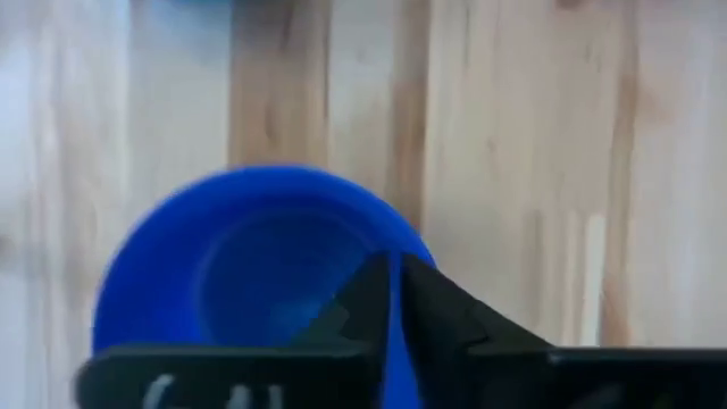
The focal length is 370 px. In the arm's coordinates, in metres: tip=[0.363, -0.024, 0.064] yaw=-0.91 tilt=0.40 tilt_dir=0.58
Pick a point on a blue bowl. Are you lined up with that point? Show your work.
Blue bowl: at (241, 256)
Spot straight below the gripper: (384, 255)
Offset right in the picture: about -0.061 m
Offset up in the picture: about 0.002 m
Picture right, in the arm's axes = (cos(yaw), sin(yaw)) = (cos(-0.91), sin(-0.91)) = (0.614, -0.790)
Picture up, in the arm's axes = (-sin(yaw), cos(yaw)) = (0.790, 0.614)
Move = offset right * picture right + offset up * picture up = -0.061 * (0.614, -0.790) + 0.002 * (0.790, 0.614) = (-0.036, 0.049) m
Target = tip + move = (0.363, -0.024) + (-0.036, 0.049) = (0.327, 0.025) m
Distance to move = sqrt((-0.036)^2 + 0.049^2) = 0.061 m
Lined up (within 0.02 m)? 0.061 >= 0.02, so no
